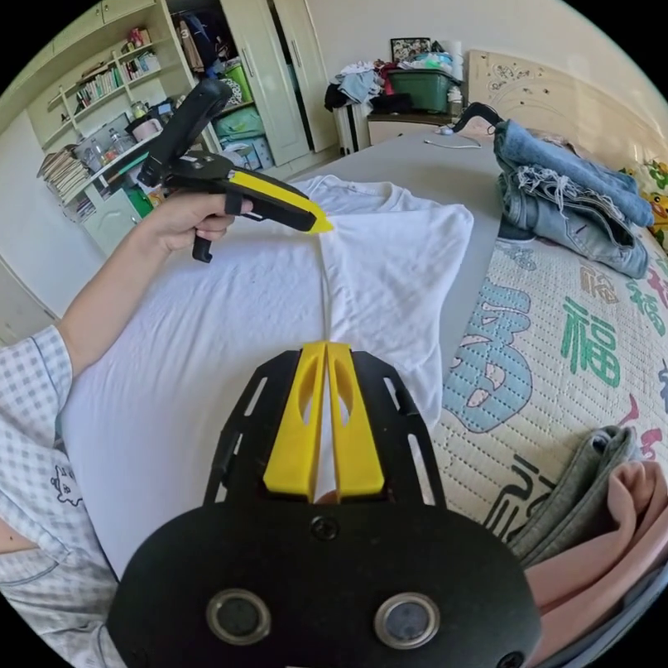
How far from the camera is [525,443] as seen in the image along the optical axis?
146 millimetres

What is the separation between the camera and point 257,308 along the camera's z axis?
0.278m

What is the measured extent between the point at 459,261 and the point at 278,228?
30.2 centimetres

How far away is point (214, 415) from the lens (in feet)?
0.667

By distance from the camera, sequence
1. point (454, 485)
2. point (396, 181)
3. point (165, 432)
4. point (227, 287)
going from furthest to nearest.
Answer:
point (396, 181)
point (227, 287)
point (165, 432)
point (454, 485)

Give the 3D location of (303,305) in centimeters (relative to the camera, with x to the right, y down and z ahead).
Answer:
(-3.5, -3.3, 26.8)

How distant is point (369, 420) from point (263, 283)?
271mm

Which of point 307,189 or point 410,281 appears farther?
point 307,189

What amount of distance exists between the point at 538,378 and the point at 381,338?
0.168m

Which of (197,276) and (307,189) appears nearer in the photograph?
(197,276)

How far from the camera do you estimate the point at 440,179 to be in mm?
460

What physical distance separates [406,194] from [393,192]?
0.084 feet

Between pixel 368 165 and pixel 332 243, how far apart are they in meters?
0.451

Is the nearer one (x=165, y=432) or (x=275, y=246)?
(x=165, y=432)

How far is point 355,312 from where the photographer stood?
0.821 ft

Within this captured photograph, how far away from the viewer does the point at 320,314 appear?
0.256 metres

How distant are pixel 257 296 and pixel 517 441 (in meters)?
0.324

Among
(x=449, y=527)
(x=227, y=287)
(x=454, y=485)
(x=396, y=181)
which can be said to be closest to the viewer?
(x=449, y=527)

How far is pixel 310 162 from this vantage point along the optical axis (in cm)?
248.1

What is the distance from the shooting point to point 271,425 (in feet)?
0.238

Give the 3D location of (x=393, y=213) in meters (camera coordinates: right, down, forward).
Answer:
(0.097, -0.197, 0.346)

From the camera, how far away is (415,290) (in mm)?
255

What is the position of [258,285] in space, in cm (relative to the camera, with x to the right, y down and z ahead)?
(-10.1, -6.6, 30.3)
